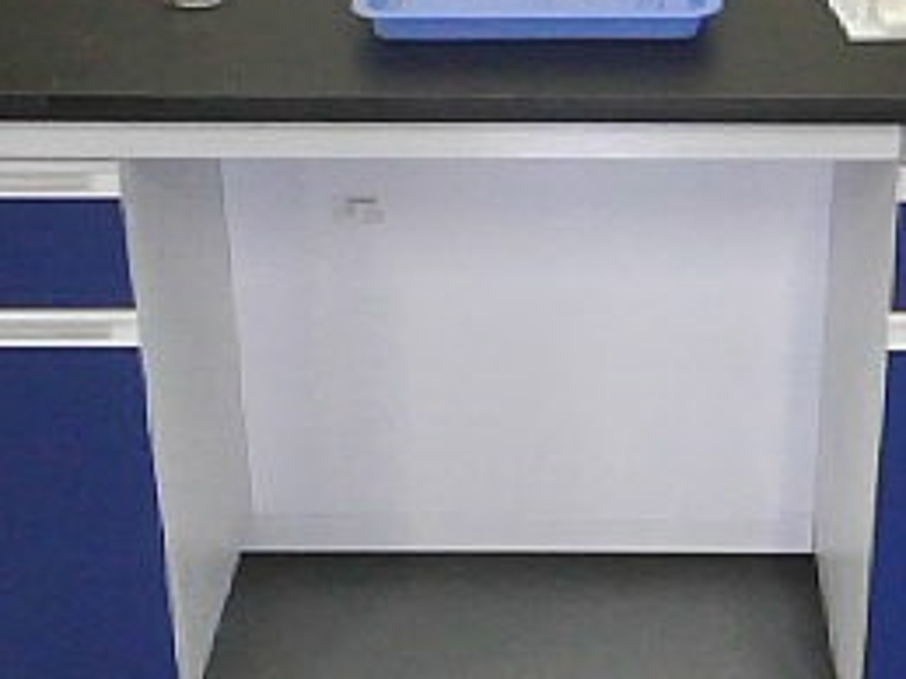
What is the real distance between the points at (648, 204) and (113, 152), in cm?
60.8
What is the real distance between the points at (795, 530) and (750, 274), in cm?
33.5
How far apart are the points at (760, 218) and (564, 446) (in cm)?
36.1
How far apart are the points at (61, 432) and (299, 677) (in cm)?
48.0
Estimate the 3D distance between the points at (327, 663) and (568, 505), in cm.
32.9
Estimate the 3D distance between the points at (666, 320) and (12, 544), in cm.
71.7
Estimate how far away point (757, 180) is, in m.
1.86
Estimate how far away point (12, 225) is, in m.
1.51
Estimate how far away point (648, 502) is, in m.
2.04
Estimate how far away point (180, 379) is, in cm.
163.3
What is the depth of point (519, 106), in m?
1.45
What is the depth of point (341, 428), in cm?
198.3
